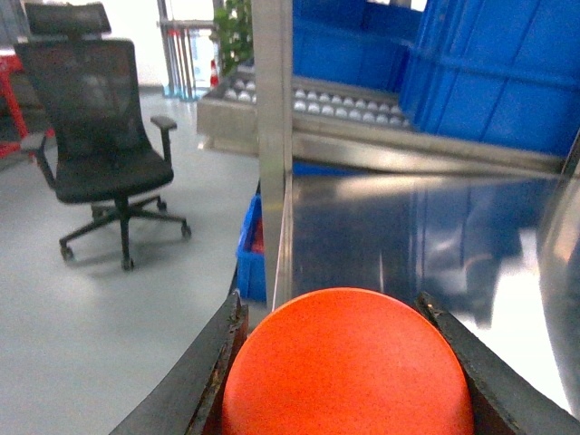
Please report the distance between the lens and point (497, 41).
Maybe 696 mm.
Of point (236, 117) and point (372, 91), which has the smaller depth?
Point (236, 117).
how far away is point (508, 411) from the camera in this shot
Estimated at 63 mm.
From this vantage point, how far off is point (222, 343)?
73 mm or so.
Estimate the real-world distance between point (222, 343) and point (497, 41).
The distance is about 833 mm.
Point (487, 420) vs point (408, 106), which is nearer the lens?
The closer one is point (487, 420).
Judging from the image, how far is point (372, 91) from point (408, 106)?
Just about 238 mm.
